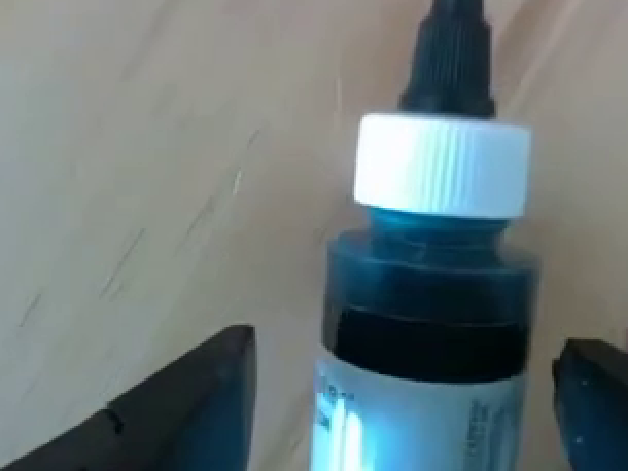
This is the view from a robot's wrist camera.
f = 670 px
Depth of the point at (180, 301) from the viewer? approx. 129 mm
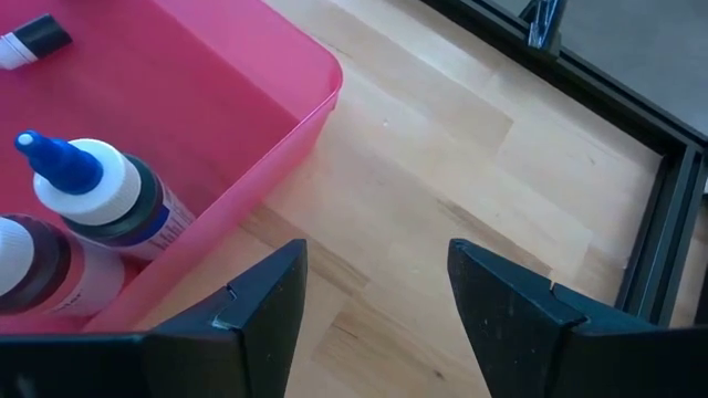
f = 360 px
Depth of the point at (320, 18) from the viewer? approx. 280 mm
